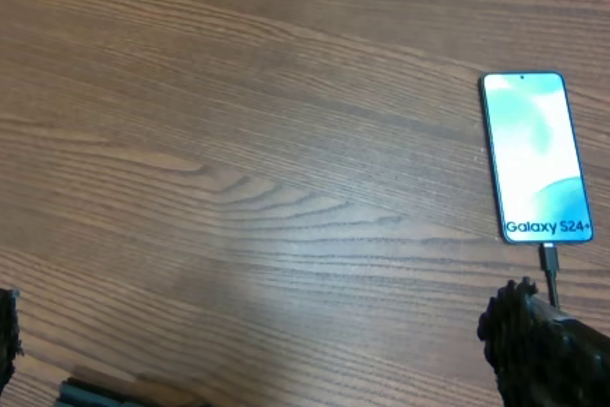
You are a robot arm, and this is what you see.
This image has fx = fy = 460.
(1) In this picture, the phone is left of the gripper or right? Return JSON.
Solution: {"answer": "right"}
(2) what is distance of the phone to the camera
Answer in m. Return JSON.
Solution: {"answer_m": 0.402}
